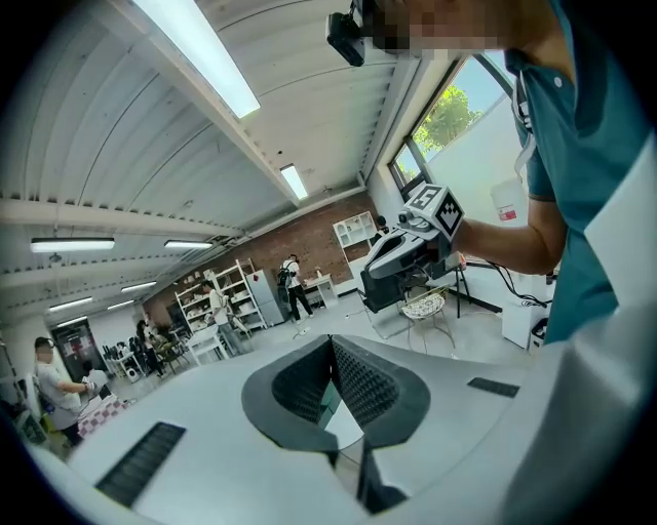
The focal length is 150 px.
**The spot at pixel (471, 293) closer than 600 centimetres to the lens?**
Yep

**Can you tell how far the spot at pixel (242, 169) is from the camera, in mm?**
Roughly 2877 millimetres.

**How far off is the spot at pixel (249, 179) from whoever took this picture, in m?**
Its depth is about 3.354 metres.

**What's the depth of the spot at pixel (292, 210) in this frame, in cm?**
The spot at pixel (292, 210) sits about 640.3 centimetres away.

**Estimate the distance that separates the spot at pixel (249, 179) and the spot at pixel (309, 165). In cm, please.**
It comes to 166.4 centimetres.

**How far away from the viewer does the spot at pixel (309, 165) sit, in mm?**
Looks like 3925 millimetres.

